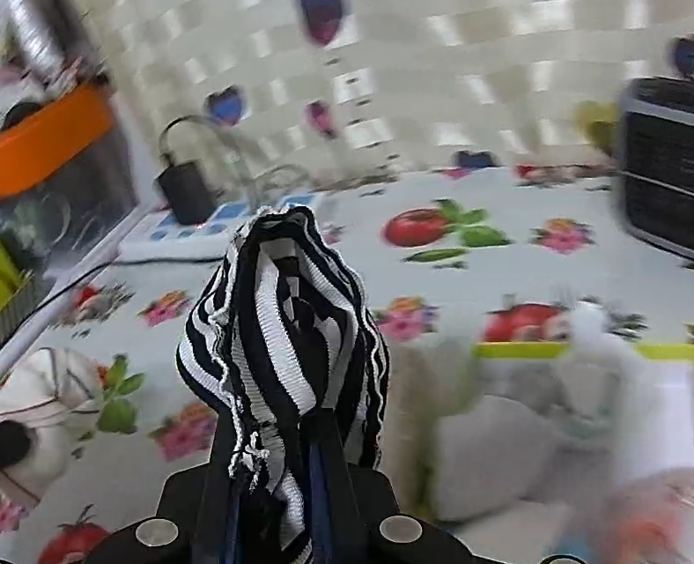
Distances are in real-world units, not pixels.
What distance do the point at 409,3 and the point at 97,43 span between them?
39.9 centimetres

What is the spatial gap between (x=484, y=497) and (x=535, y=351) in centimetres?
10.9

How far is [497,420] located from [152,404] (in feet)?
0.914

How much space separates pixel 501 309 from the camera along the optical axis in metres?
0.400

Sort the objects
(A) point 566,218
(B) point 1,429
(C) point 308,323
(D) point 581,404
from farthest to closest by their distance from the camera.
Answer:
(A) point 566,218 → (D) point 581,404 → (B) point 1,429 → (C) point 308,323

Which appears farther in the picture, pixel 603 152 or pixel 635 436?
pixel 603 152

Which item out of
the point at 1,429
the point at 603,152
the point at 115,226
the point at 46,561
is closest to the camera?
the point at 1,429

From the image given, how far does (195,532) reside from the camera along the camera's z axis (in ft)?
0.253

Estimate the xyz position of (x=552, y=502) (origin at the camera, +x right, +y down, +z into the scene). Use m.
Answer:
(0.115, 0.117, 0.262)

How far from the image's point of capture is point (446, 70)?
1.641ft

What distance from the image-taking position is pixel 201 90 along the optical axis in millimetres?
593

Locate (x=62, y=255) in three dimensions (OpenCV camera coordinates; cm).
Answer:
(-38.9, -3.9, 67.4)

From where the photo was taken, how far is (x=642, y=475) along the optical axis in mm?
257

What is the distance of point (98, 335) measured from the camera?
0.511m

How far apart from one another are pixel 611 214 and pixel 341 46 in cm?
30.6

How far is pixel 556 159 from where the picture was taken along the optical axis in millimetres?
536

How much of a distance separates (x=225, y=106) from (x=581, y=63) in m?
0.396

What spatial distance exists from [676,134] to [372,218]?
1.033ft

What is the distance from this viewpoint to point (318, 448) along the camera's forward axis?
0.326ft

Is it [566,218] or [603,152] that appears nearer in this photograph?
[566,218]

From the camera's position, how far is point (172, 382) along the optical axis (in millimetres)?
426

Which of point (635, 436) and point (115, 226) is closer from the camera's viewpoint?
point (635, 436)

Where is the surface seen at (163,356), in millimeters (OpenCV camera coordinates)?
(-161, 66, 456)
